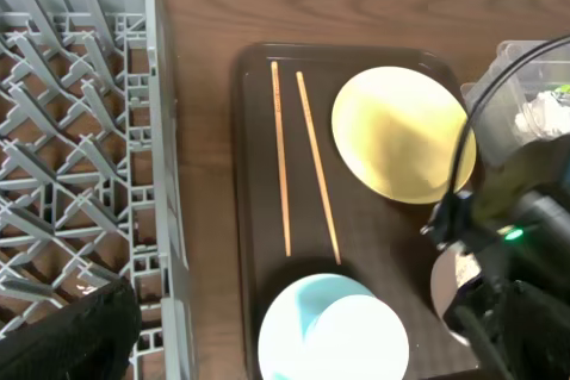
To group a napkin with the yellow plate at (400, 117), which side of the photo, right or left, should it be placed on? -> right
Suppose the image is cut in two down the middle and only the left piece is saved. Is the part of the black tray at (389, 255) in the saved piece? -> no
